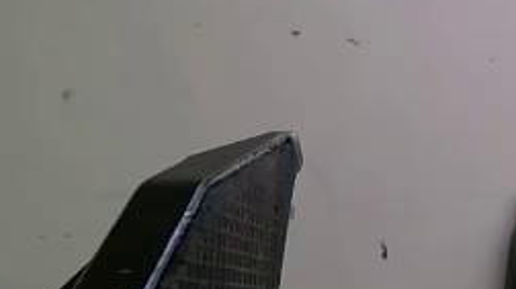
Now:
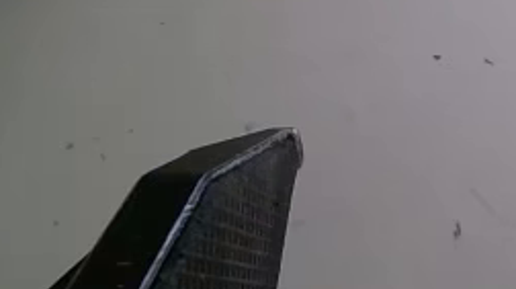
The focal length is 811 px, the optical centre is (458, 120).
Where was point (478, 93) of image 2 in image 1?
[338, 72]
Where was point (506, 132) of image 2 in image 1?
[364, 114]
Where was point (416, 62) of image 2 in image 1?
[274, 37]
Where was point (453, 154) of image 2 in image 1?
[301, 135]
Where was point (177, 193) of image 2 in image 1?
on the gripper
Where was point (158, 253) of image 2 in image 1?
on the gripper
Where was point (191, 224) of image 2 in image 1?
on the gripper
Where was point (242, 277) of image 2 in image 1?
on the gripper
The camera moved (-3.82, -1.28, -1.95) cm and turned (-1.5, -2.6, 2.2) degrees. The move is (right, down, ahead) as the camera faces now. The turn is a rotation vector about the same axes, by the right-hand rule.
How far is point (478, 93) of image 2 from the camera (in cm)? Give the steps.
Same point in image 1: (338, 72)
Lens distortion: small
Corrected for the turn = (338, 72) rotated by (1.5, 2.6, -2.2) degrees = (373, 55)
Disparity in x = 373 - 478 = -105 px
Pixels from centre = 373 - 458 = -85 px
Depth = (focal length * move right - pixels from centre * move ahead) / disparity = (811 * (-3.82) - (-85) * (-1.95)) / (-105) = (-3098.02 - 165.75) / (-105) = -3263.77 / (-105) = 31.1 cm
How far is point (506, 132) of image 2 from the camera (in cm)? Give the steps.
Same point in image 1: (364, 114)
Lens distortion: small
Corrected for the turn = (364, 114) rotated by (1.5, 2.6, -2.2) degrees = (401, 96)
Disparity in x = 401 - 506 = -105 px
Pixels from centre = 401 - 458 = -57 px
Depth = (focal length * move right - pixels from centre * move ahead) / disparity = (811 * (-3.82) - (-57) * (-1.95)) / (-105) = (-3098.02 - 111.15) / (-105) = -3209.17 / (-105) = 30.6 cm
